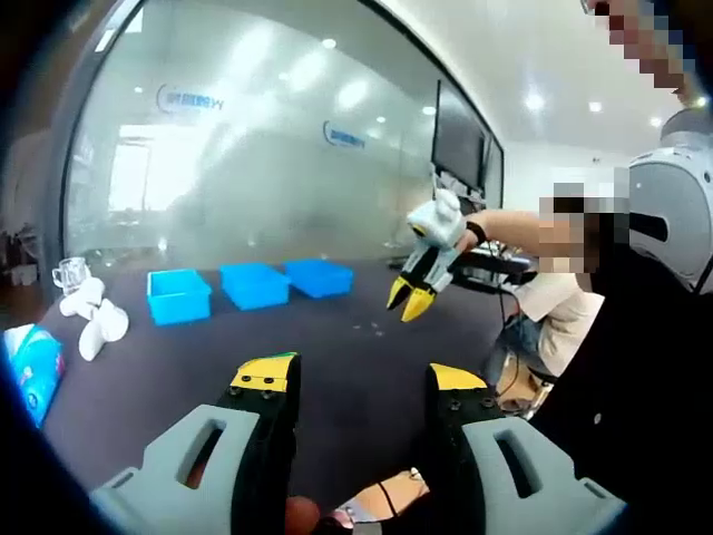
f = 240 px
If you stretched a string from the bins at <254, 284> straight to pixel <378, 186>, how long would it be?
about 87.4 centimeters
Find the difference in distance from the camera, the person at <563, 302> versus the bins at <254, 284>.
about 23.2 centimeters
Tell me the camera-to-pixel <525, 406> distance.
about 89.3 centimeters
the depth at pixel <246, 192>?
about 68.0 centimeters
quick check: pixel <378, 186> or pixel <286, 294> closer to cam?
pixel <286, 294>
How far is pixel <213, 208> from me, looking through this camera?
about 60.9 centimeters
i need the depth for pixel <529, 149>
about 272.4 centimeters
